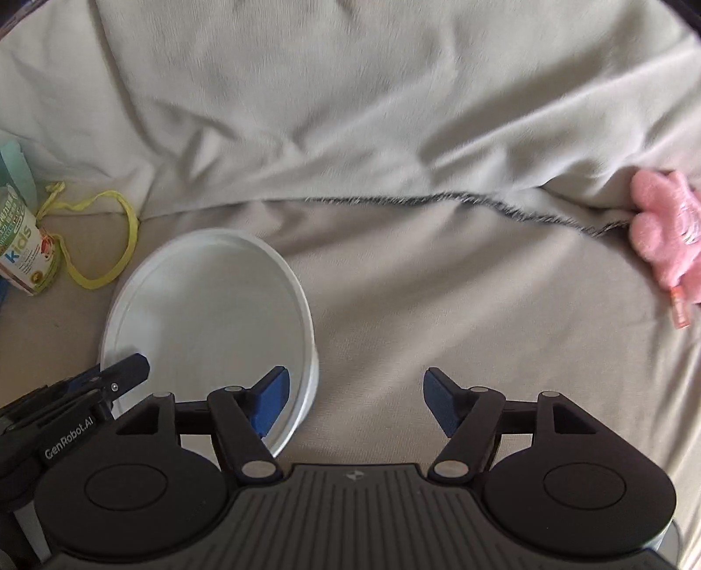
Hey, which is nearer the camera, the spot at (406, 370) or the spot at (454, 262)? The spot at (406, 370)
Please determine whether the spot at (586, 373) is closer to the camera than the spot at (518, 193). Yes
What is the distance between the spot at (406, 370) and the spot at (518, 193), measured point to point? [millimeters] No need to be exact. Around 214 mm
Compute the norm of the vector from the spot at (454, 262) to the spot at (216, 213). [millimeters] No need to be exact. Around 223 mm
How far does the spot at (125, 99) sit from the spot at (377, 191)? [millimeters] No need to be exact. Around 290 mm
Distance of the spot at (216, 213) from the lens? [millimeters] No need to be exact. Around 285 mm
